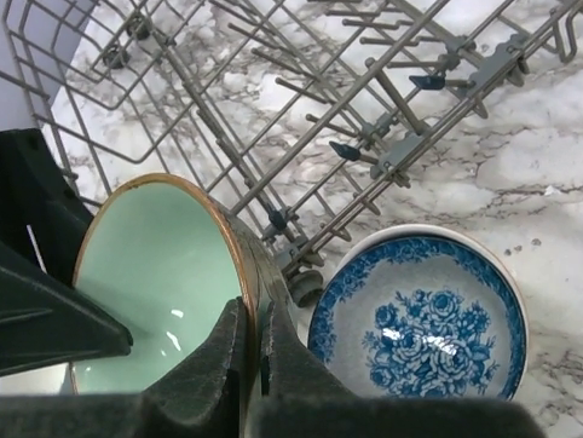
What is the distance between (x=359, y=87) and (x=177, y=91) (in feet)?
1.320

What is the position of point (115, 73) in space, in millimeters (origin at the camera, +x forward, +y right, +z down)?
(690, -254, -210)

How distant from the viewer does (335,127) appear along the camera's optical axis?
434 millimetres

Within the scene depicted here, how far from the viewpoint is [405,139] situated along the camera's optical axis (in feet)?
1.011

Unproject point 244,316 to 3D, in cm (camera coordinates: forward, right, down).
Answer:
(12.5, -1.2, 2.6)

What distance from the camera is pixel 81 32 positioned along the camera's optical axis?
77.6 centimetres

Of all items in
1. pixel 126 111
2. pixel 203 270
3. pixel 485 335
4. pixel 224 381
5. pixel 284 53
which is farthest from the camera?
pixel 126 111

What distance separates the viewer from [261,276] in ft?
0.493

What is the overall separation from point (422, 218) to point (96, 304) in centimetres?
25.6

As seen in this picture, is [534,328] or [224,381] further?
[534,328]

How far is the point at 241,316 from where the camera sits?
0.124 meters

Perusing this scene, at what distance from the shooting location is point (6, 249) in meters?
0.194

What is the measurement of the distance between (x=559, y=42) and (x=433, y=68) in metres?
0.106

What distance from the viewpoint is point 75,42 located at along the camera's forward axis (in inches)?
31.21

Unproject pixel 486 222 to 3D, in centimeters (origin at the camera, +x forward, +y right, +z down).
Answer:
(34.7, 14.2, 0.3)

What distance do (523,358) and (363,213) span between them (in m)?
0.201

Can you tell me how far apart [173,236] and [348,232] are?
9.18 inches

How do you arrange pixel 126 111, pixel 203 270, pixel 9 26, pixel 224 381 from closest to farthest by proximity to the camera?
pixel 224 381 → pixel 203 270 → pixel 126 111 → pixel 9 26

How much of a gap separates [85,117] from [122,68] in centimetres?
9.3

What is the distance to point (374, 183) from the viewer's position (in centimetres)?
31.3

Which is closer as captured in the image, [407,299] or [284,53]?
[407,299]

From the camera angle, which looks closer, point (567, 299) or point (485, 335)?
point (485, 335)

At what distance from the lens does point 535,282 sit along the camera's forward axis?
317 mm
